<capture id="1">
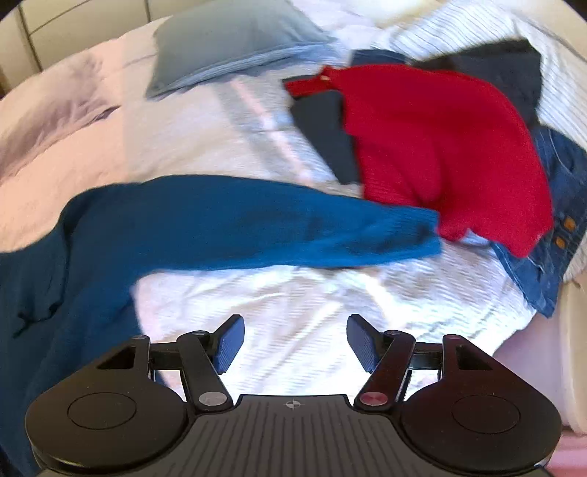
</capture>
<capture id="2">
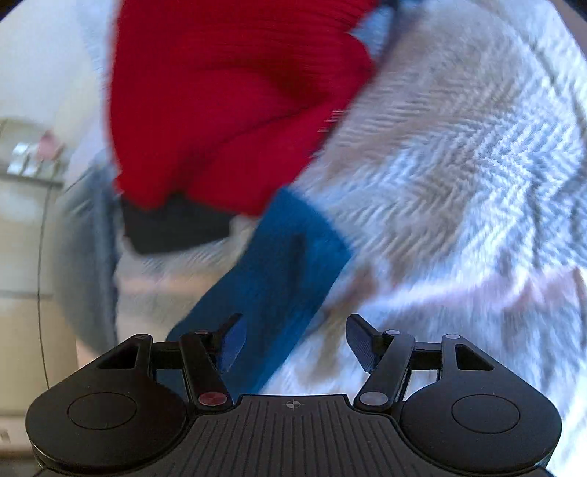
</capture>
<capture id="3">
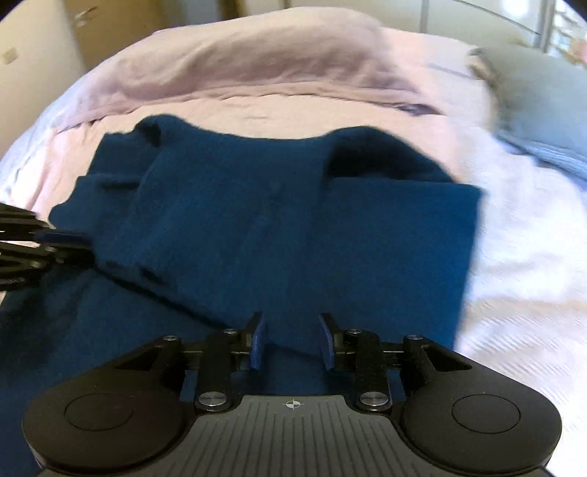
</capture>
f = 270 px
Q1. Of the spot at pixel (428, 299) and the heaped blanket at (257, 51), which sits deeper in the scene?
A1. The heaped blanket at (257, 51).

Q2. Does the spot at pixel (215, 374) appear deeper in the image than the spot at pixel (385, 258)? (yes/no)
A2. No.

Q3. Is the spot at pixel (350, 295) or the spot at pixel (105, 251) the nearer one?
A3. The spot at pixel (350, 295).

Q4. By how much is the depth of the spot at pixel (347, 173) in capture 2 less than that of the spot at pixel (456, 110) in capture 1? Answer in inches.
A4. 5.2 inches.

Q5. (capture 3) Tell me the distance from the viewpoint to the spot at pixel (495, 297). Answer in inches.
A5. Around 5.7 inches.

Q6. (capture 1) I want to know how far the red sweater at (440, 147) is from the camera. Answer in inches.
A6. Around 13.4 inches.

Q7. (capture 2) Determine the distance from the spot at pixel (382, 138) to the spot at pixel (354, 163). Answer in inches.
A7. Around 1.1 inches.

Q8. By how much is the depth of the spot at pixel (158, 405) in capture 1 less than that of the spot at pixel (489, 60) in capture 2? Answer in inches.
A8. 2.3 inches.

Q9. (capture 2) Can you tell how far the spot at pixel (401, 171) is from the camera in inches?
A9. Around 6.4 inches.

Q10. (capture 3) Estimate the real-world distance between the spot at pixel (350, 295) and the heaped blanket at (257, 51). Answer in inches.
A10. Around 15.3 inches.

